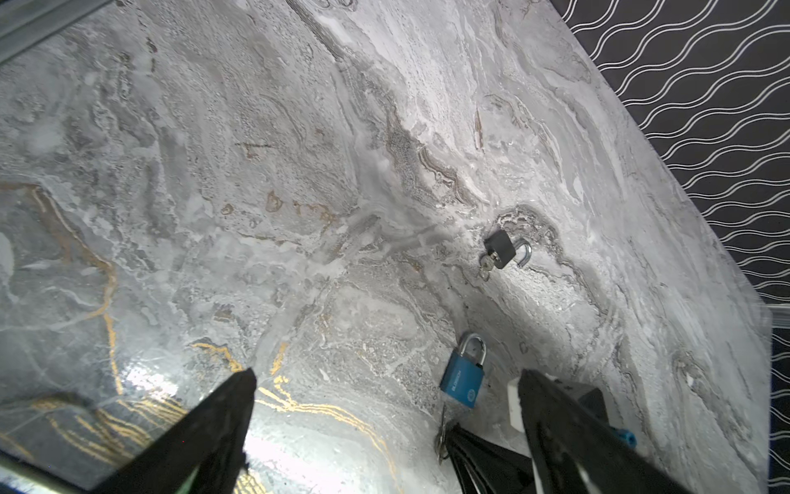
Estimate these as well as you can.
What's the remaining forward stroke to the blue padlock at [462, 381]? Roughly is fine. 4 inches.
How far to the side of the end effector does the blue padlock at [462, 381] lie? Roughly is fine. Right 3 inches.
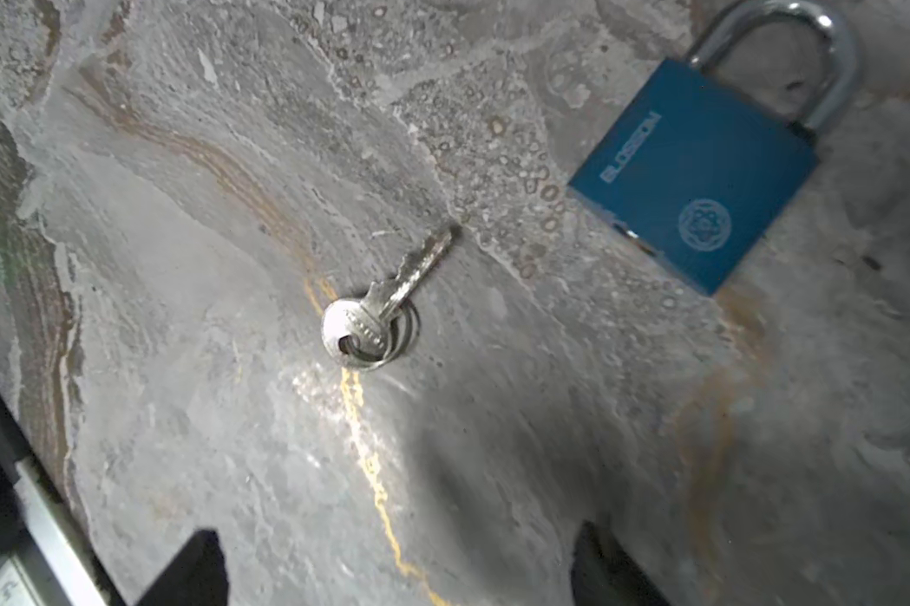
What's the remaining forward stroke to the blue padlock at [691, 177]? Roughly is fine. 2 inches.
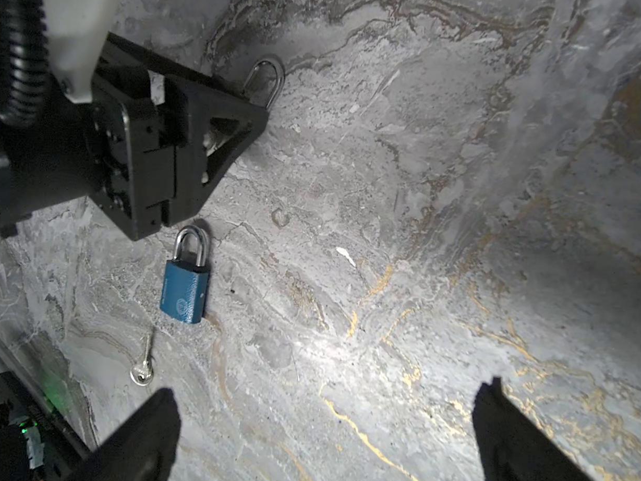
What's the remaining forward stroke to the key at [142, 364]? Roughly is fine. 5 inches.
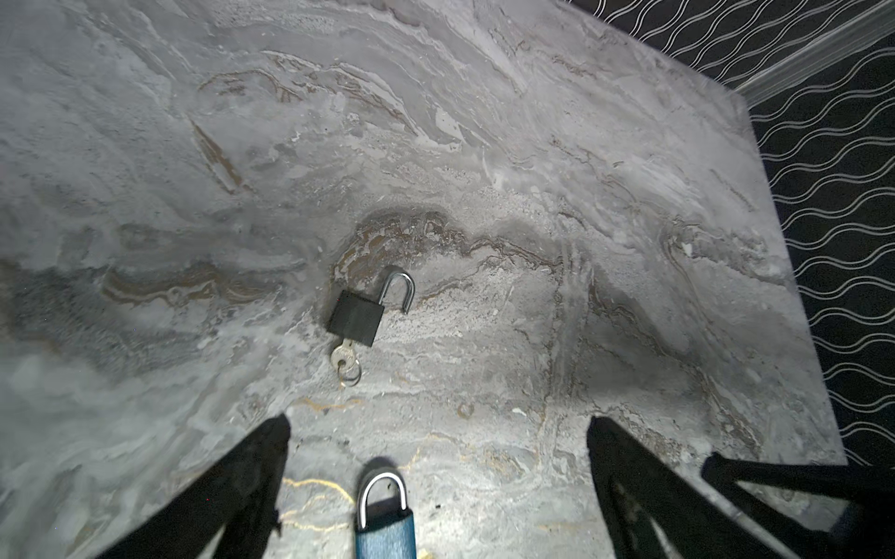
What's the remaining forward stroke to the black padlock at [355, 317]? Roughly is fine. 4 inches.
